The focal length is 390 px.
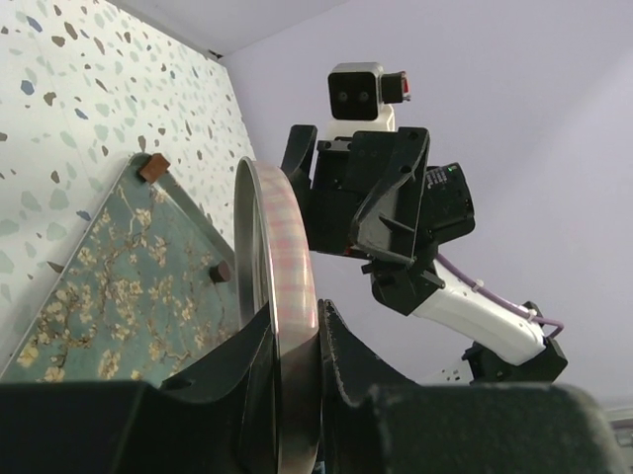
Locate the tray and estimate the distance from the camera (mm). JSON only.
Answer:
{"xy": [99, 296], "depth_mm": 362}

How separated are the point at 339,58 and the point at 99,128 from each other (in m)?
0.558

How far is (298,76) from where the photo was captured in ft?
2.800

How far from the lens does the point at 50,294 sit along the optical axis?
1.038 feet

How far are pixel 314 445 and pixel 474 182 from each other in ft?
2.616

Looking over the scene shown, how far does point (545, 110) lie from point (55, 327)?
2.850 feet

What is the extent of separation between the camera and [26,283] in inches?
12.04

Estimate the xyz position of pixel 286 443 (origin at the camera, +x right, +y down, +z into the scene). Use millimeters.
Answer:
(-10, 54, 102)

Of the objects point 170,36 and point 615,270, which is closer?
point 170,36

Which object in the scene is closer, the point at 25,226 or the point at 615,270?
the point at 25,226

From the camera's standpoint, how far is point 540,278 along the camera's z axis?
82.6 centimetres

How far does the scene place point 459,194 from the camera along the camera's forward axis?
35.2 cm

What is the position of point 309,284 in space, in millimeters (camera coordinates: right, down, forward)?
(-4, 13, 112)

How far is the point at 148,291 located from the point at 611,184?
0.860 meters

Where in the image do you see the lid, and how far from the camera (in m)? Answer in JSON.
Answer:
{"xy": [282, 237], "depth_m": 0.117}

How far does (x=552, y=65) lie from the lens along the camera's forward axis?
2.447ft

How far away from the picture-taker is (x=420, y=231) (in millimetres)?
375

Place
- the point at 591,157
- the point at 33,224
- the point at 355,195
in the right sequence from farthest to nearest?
the point at 591,157 > the point at 33,224 > the point at 355,195

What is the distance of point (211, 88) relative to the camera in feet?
2.457
